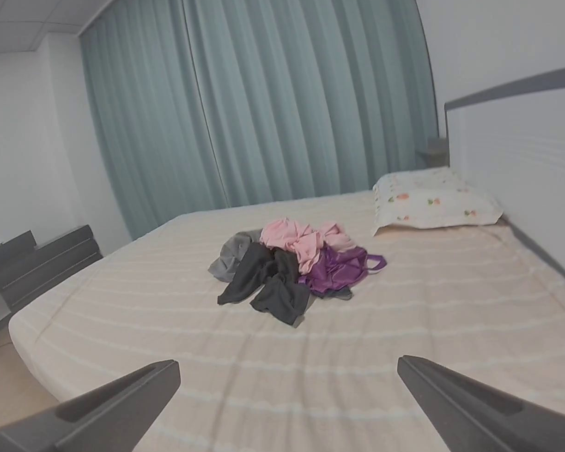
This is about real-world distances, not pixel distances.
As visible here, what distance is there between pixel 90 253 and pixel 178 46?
7.671 ft

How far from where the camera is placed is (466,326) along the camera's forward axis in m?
0.338

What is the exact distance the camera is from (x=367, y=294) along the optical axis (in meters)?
0.502

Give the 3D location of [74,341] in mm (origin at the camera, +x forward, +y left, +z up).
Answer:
(512, 612, -326)

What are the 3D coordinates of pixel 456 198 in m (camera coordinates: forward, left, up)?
(0.705, -0.591, 0.103)

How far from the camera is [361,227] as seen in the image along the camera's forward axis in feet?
2.825

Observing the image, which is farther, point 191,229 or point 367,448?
point 191,229

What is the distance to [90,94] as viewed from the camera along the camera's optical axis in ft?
7.175

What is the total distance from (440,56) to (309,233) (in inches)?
51.21

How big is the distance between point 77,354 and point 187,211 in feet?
6.211

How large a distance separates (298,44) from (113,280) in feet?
5.918

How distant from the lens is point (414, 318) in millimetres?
397

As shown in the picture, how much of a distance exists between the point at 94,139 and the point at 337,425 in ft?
11.048

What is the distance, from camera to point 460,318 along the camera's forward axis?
35.8cm

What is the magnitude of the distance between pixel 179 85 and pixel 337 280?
2.116 meters

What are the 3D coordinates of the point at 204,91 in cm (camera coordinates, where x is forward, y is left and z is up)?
(177.9, 63.4, 110.9)

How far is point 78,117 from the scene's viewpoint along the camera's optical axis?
2119 mm

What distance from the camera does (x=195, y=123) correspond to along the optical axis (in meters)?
1.907

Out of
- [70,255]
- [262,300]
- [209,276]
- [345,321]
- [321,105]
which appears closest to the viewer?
[345,321]

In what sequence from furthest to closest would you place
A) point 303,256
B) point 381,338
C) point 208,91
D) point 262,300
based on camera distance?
point 208,91, point 303,256, point 262,300, point 381,338

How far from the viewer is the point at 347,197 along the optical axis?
52.73 inches

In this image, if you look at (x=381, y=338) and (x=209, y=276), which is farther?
(x=209, y=276)

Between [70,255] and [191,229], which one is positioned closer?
[191,229]
